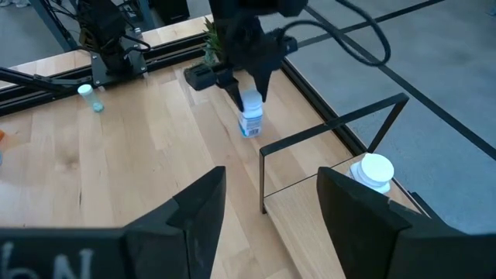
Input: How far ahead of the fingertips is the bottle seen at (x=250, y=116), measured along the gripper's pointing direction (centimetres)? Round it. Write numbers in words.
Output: Thirty-three centimetres.
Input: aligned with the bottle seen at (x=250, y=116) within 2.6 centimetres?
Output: No.
